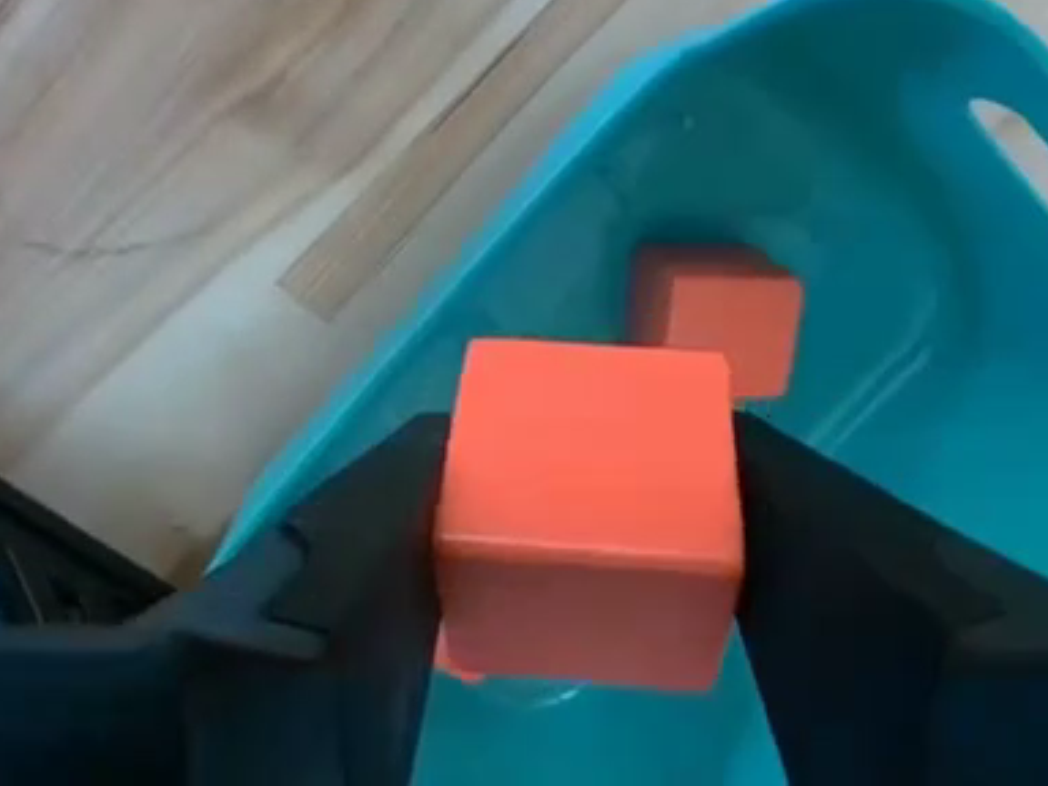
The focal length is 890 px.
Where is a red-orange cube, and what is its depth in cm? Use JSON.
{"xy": [588, 498], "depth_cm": 8.9}
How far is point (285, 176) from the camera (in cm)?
20.3
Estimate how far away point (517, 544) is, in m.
0.09
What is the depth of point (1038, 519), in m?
0.20
